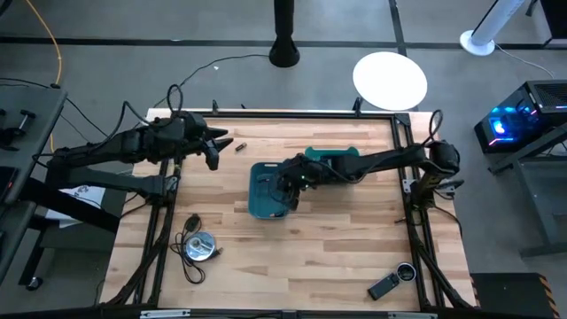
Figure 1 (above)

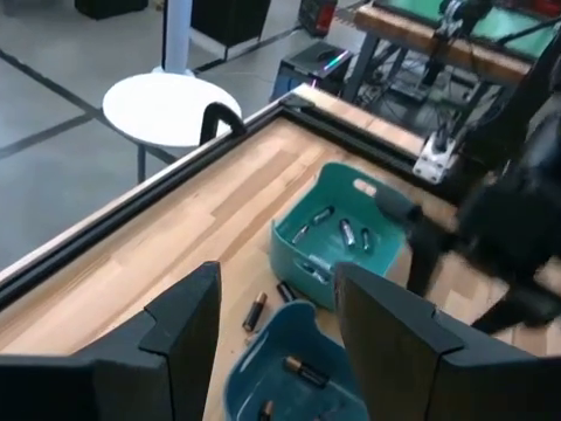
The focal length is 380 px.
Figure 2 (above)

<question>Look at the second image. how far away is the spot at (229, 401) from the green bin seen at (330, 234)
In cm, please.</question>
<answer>31.6</answer>
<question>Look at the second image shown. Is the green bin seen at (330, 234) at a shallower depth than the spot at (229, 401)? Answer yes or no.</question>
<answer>no</answer>
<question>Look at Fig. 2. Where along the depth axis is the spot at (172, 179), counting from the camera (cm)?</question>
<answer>57.0</answer>
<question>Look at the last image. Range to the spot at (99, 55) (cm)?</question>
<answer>267.0</answer>
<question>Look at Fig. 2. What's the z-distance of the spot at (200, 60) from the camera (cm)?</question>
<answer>300.9</answer>
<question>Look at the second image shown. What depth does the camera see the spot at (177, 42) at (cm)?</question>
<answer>231.9</answer>
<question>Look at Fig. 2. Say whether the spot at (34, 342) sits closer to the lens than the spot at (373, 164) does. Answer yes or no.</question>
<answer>yes</answer>
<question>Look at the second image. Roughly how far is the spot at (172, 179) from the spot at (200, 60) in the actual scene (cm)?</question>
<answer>274.5</answer>
